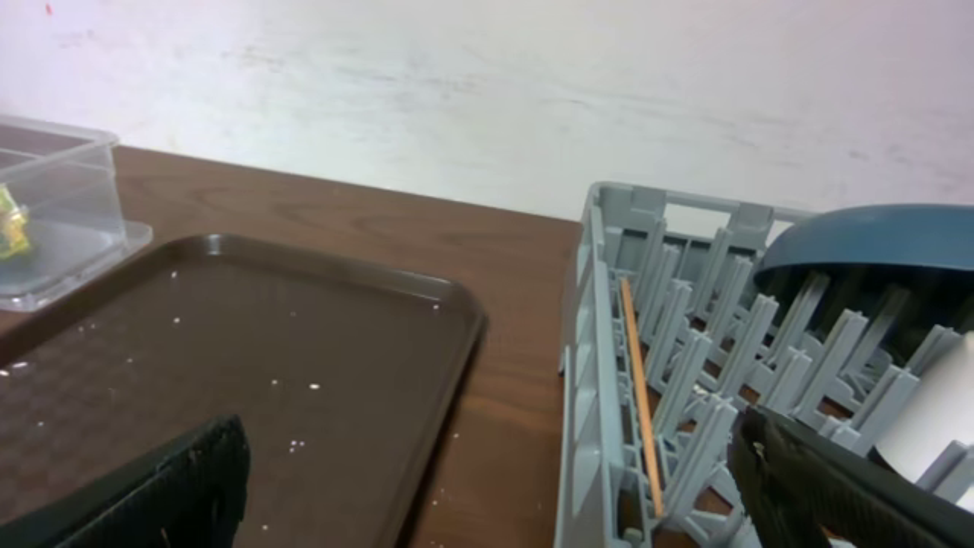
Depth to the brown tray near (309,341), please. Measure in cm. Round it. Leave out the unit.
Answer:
37
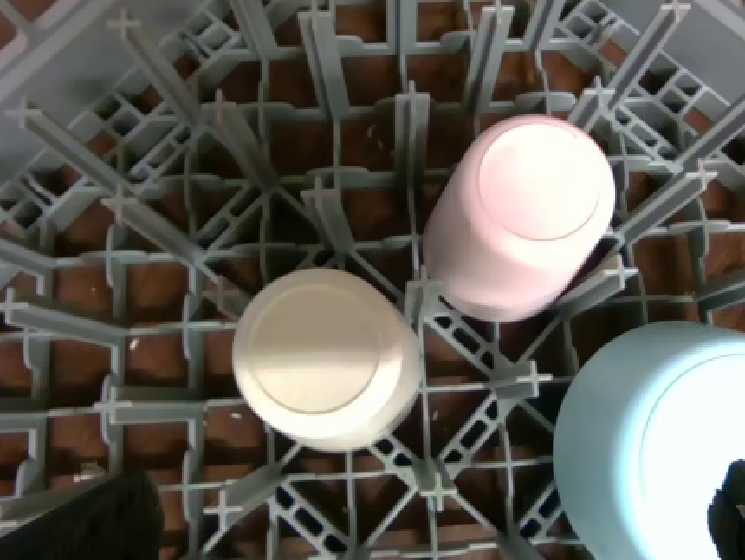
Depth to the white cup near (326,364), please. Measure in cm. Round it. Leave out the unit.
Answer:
19
